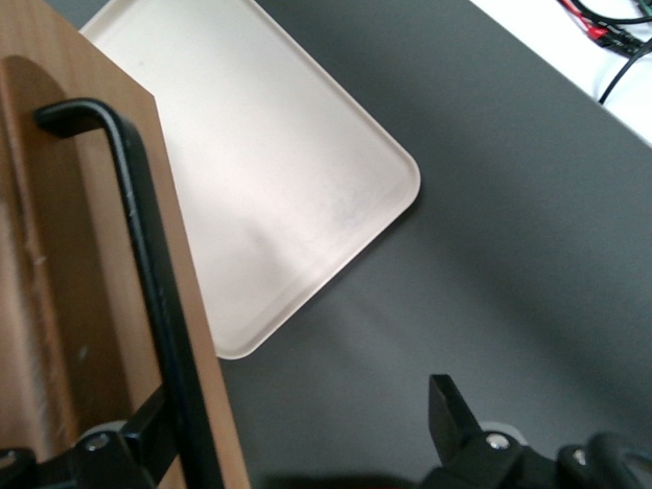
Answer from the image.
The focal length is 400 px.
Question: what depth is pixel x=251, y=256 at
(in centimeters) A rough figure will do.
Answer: about 40 cm

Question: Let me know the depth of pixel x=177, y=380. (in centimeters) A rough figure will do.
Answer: about 12 cm

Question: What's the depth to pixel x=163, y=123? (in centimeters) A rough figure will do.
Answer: about 43 cm

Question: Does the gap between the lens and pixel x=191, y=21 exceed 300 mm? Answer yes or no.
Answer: yes

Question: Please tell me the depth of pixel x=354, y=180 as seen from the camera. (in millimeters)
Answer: about 399 mm

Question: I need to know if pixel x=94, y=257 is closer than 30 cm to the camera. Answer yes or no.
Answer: yes

